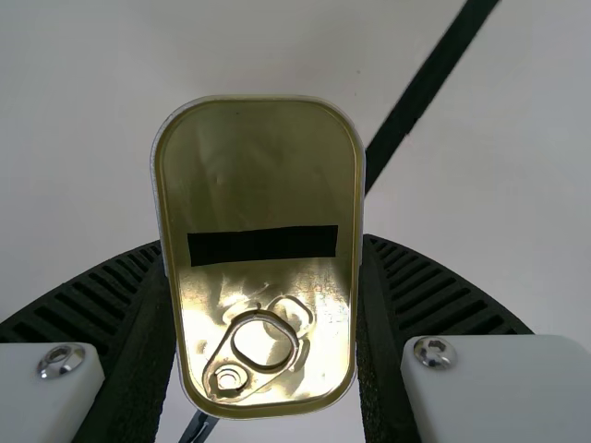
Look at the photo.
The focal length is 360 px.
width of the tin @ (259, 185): 0.06 m
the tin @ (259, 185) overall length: 0.09 m
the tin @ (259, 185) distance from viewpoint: 0.10 m
